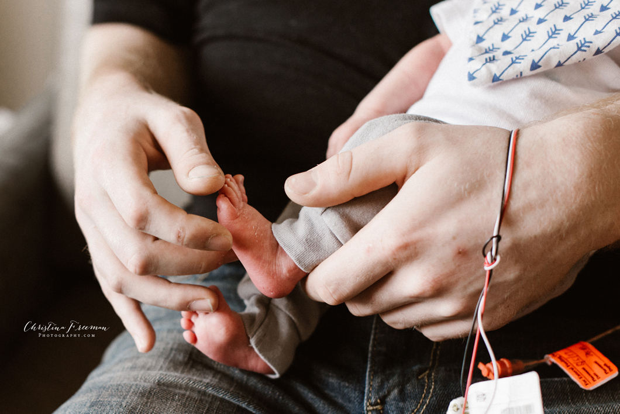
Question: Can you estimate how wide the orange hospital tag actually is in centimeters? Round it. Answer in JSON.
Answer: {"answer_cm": 2}

